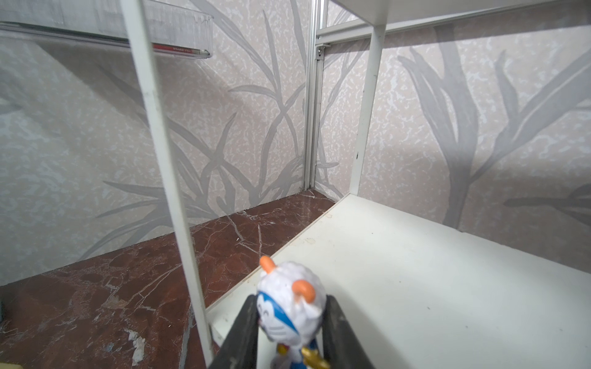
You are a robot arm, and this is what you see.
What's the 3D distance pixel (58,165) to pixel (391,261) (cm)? ~54.1cm
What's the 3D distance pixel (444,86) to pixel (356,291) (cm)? ~39.9cm
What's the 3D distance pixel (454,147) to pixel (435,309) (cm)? ~35.0cm
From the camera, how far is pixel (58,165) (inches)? ~14.6in
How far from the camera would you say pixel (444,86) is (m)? ~0.366m
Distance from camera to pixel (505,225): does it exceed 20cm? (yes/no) yes
